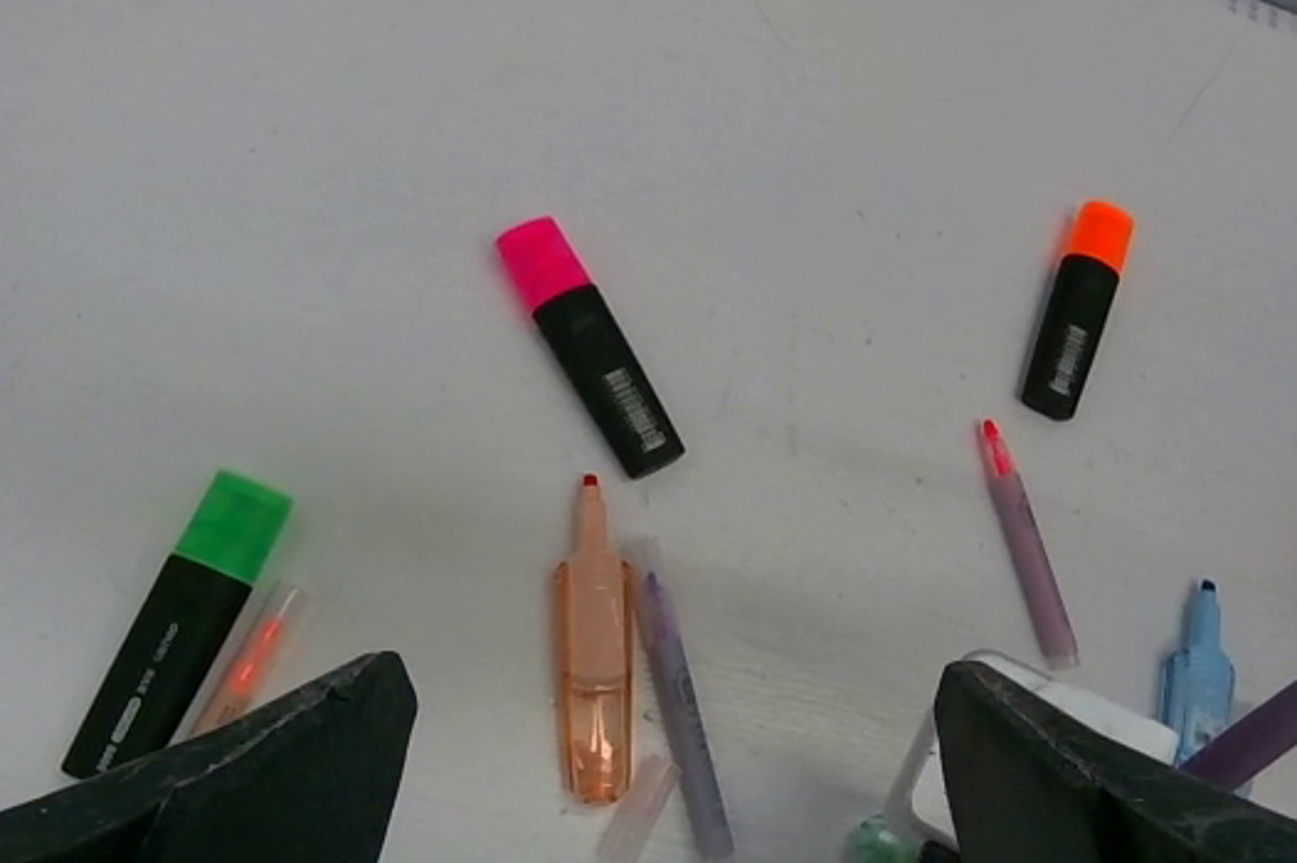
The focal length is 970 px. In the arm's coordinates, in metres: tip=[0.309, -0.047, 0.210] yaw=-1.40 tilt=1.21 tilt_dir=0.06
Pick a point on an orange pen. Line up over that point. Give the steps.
Orange pen: at (593, 644)
Going straight down, the gripper lands at: (540, 790)
Offset right in the image ≈ 0.014 m
Offset up in the image ≈ 0.047 m
Image right, in the arm's axes = (cos(yaw), sin(yaw)) = (cos(-1.40), sin(-1.40)) = (0.170, -0.985)
Image up, in the arm's axes = (-sin(yaw), cos(yaw)) = (0.985, 0.170)
Move = offset right × image right + offset up × image up = 0.014 × (0.170, -0.985) + 0.047 × (0.985, 0.170) = (0.049, -0.006) m
Goal = tip + move = (0.309, -0.047) + (0.049, -0.006) = (0.358, -0.053) m
Distance to move = √(0.049² + (-0.006)²) = 0.049 m
Lined up before moving (within 0.02 m)? 0.049 ≥ 0.02, so no
